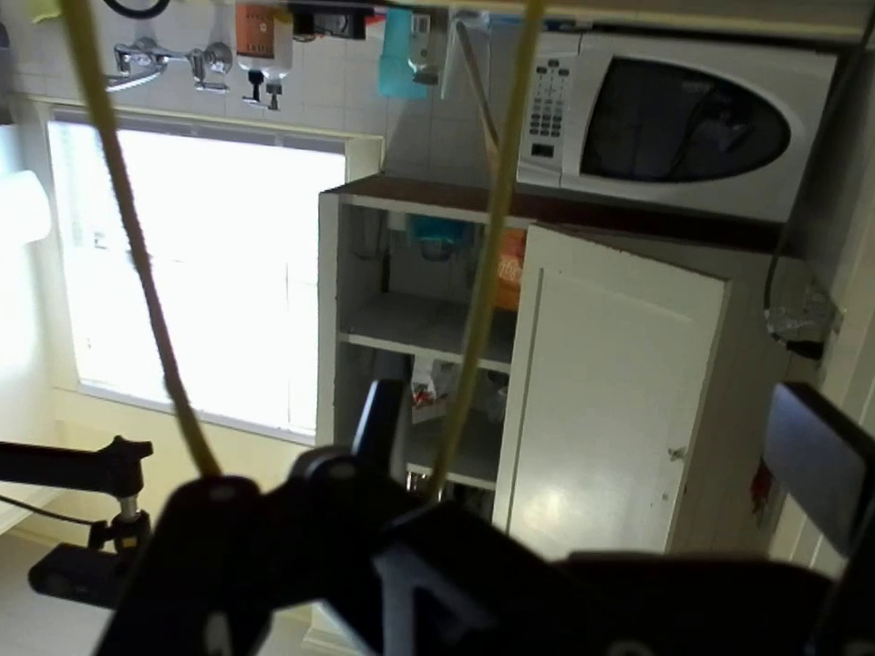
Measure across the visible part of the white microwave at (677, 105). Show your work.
Real size ≈ 25.0 cm
Opposite edges: (664, 204), (687, 40)
Size in pixels = √((687 - 664)² + (204 - 40)²) = 166 px
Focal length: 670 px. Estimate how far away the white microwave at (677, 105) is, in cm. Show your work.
Depth = focal length · real size / size in pixels = 670 · 25.0 / 166 = 100.9 cm
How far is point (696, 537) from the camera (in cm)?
121.2
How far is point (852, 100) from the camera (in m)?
0.998
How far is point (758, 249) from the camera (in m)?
1.128
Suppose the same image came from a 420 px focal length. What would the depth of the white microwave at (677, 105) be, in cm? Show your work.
Depth = focal length · real size / size in pixels = 420 · 25.0 / 166 = 63.3 cm
